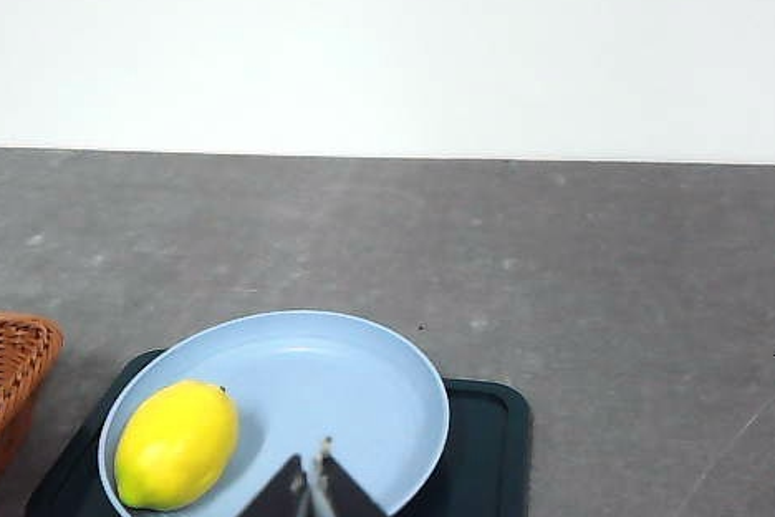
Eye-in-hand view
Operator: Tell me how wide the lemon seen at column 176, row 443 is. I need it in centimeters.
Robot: approximately 5.8 centimeters
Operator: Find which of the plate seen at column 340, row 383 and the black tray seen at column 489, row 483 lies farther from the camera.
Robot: the plate
